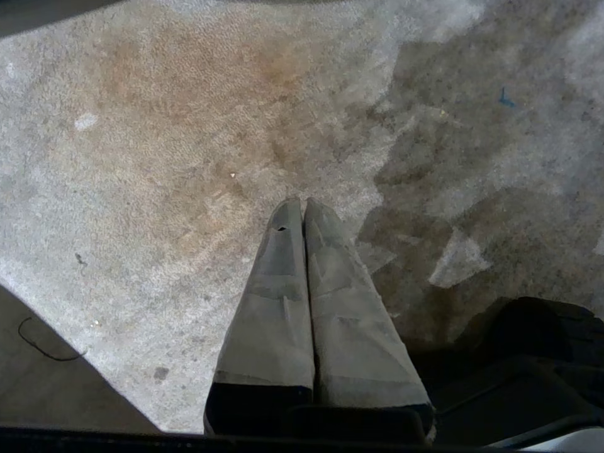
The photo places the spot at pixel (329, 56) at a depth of 17.0 inches.
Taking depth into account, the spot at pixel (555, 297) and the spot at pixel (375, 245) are 9.4 inches apart.
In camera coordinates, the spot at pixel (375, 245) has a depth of 19.7 inches.
